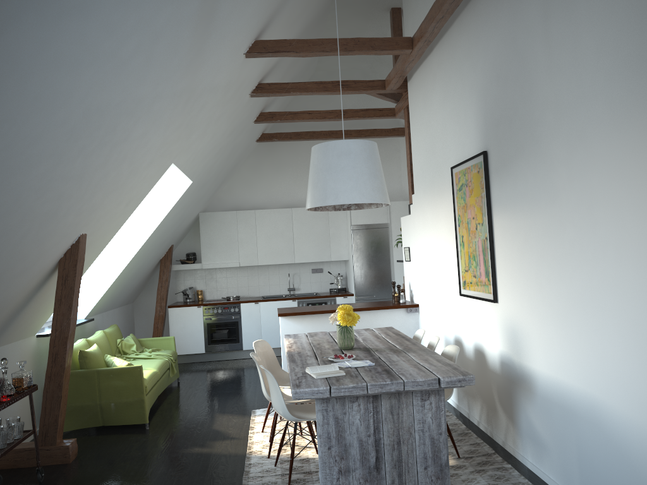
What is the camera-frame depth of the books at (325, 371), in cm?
374.4
